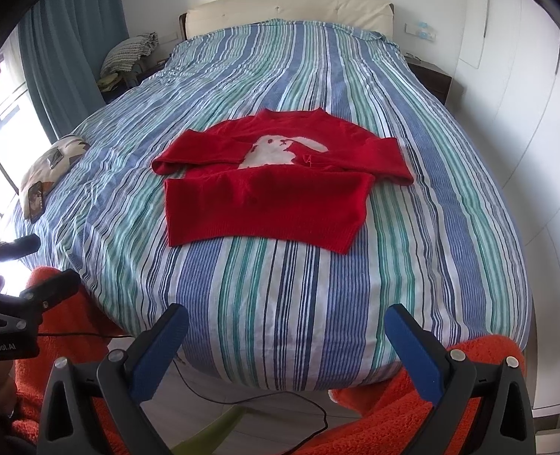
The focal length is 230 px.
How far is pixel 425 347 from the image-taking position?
0.069m

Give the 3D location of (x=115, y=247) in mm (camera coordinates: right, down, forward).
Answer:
(-295, 33, 338)

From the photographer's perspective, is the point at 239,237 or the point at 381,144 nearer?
the point at 239,237

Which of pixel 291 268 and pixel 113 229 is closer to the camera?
pixel 291 268

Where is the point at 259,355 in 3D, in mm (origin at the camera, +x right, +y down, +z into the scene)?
(-28, 165, 266)

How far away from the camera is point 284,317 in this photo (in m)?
0.261

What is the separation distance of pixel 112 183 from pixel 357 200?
536 mm

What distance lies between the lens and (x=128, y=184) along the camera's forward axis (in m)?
0.440

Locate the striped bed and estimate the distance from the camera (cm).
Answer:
(282, 300), 27.1 cm

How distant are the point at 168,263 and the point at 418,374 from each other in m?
0.332

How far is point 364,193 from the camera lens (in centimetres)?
31.8

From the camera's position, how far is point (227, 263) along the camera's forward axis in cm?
30.1

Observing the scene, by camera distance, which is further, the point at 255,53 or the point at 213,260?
the point at 255,53

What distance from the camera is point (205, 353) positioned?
286 millimetres

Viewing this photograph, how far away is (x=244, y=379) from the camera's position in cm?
29.3

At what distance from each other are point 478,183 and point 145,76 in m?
2.558

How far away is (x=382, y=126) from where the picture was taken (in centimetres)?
48.5

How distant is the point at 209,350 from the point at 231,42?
172.8 centimetres
